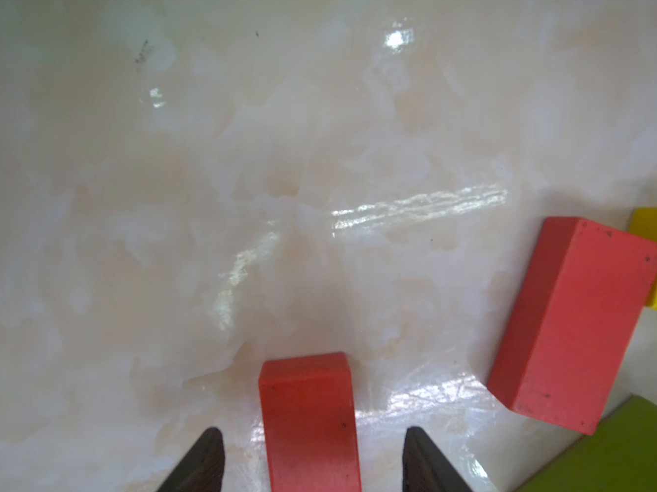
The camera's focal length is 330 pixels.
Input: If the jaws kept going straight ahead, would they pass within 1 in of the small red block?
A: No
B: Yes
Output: B
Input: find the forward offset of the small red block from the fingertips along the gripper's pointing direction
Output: 0.2 in.
